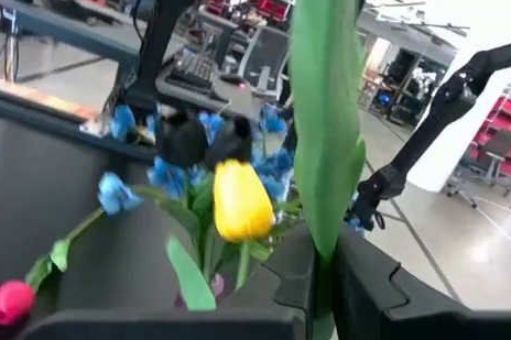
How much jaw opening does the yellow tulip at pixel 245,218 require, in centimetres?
3.1cm.

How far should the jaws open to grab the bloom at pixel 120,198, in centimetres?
2.9cm.

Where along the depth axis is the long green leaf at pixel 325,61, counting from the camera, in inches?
2.8in.

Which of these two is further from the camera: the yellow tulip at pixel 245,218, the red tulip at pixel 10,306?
The red tulip.

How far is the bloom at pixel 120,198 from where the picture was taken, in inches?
10.6in.

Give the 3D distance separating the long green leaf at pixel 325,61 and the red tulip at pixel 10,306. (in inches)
17.2in.

